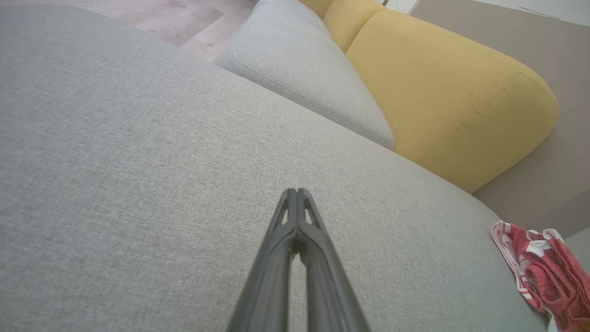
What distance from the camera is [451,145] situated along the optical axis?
623 millimetres

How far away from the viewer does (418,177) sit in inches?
16.74

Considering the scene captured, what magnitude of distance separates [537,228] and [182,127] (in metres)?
0.901

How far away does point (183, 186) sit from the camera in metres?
0.171

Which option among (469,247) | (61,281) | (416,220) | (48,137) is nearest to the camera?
(61,281)

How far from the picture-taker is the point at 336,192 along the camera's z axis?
25.5cm

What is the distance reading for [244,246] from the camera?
164 mm

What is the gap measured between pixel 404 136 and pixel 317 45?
50.8cm

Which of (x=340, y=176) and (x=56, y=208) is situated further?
(x=340, y=176)

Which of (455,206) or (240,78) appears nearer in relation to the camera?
(240,78)

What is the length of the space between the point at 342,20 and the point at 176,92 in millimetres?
1948

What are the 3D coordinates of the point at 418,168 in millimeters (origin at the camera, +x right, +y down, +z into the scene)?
(270, -17, 490)

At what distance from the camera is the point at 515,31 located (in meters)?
0.830

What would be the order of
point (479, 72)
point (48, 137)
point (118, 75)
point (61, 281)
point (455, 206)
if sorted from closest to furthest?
point (61, 281), point (48, 137), point (118, 75), point (455, 206), point (479, 72)

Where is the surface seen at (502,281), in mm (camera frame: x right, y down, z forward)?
(304, 154, 314)

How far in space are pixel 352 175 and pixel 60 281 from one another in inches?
10.89

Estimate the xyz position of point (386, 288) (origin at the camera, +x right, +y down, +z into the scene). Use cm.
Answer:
(8.2, 10.1, 20.1)

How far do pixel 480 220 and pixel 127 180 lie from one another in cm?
58.3

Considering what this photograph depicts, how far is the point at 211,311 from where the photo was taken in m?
0.131

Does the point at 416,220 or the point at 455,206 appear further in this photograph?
the point at 455,206

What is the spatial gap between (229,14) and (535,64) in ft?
7.396

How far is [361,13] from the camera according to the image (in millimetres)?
1474

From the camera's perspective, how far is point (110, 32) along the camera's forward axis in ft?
0.923
